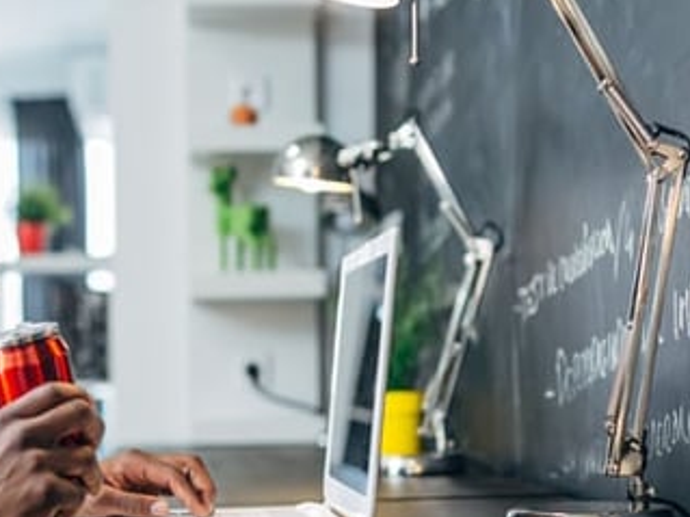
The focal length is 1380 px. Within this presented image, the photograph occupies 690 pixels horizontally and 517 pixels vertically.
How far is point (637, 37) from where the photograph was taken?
1.56 metres

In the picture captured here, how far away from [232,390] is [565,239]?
5.95 feet

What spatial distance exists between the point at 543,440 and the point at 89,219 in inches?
271

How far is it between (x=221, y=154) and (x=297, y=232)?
291 mm

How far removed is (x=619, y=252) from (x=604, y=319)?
4.0 inches

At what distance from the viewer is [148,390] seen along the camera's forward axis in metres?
3.57

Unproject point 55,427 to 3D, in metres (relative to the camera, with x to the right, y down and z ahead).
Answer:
(-0.23, 0.14, 1.10)

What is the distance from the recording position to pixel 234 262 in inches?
139

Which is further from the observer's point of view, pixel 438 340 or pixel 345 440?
pixel 438 340

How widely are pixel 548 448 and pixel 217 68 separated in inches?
73.2

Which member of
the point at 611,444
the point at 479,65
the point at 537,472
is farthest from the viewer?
the point at 479,65

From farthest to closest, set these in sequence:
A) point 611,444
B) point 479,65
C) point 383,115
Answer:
point 383,115, point 479,65, point 611,444

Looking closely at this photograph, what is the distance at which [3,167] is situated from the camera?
8.47 m

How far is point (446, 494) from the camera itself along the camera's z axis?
181cm

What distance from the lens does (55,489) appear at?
1.09 m

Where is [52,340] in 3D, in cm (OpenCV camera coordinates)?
(-26, 7, 124)

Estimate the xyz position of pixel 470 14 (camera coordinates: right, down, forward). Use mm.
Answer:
(218, -430, 2501)

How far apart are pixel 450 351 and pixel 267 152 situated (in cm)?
136

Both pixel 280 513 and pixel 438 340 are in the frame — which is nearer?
pixel 280 513

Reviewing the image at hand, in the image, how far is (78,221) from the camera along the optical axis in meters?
8.47

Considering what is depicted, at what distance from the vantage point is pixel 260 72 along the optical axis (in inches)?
140

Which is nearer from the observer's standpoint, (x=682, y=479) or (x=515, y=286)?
(x=682, y=479)

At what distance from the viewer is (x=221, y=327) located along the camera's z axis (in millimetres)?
3563
